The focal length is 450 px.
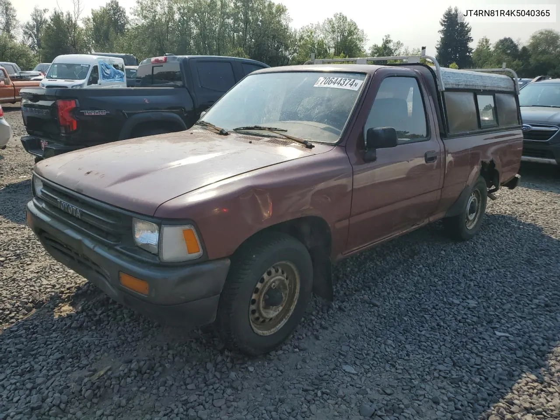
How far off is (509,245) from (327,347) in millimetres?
3176

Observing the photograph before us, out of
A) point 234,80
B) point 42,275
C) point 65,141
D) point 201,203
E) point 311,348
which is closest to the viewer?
point 201,203

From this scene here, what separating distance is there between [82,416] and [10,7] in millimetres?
82153

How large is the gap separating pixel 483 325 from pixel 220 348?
2.04 meters

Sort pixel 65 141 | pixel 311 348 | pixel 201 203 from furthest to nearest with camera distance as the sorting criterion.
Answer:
pixel 65 141 > pixel 311 348 > pixel 201 203

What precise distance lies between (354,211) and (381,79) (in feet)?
3.82

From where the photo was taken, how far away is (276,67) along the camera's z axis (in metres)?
4.23

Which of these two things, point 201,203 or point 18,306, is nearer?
point 201,203

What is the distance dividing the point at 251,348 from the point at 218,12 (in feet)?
177

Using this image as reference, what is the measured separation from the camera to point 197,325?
2.50 m

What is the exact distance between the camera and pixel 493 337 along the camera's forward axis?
10.8ft

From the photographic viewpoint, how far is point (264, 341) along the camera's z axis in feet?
9.46

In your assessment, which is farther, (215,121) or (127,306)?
(215,121)

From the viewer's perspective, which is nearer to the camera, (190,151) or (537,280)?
(190,151)

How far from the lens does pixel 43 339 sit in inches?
118

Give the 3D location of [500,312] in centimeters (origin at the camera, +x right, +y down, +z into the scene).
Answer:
(181, 84, 366)

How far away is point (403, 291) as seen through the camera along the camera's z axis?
3945mm

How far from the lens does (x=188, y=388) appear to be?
262 cm

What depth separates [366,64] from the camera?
13.0 ft

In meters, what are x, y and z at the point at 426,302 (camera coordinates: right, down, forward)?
(1.24, 0.78, 3.78)

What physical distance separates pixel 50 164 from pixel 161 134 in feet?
3.26

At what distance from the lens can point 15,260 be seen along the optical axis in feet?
13.6

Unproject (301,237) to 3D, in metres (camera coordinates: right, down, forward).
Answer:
(0.15, 0.20, 3.13)
